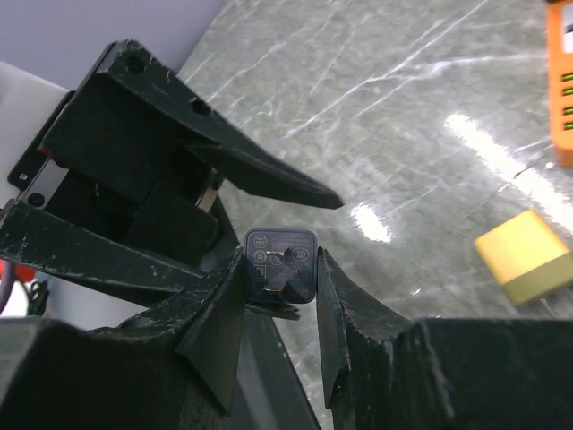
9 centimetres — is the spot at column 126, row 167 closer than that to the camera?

no

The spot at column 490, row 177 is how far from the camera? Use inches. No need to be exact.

10 inches

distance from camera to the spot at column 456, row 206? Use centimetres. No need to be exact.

26 centimetres

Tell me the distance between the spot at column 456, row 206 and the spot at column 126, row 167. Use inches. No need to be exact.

9 inches

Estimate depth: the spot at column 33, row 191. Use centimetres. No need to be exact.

15 centimetres

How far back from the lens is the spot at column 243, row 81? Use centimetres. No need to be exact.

47 centimetres

